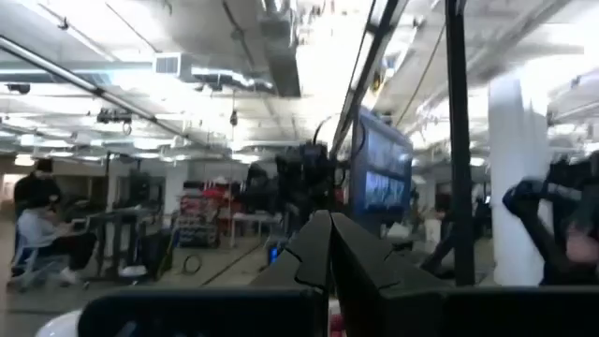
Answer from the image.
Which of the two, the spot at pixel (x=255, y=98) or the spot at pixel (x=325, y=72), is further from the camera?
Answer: spot at pixel (x=255, y=98)
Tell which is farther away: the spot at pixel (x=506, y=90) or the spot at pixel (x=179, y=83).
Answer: spot at pixel (x=179, y=83)
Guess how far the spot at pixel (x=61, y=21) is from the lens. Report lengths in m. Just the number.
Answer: 2.77
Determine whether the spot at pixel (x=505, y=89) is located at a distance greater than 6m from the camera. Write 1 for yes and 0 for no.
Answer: 0
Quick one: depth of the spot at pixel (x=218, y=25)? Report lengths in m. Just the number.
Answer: 2.74
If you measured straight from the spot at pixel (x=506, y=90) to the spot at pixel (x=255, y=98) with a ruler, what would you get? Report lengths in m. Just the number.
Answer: 2.72
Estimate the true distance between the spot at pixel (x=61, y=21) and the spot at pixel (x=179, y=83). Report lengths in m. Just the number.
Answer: 1.14
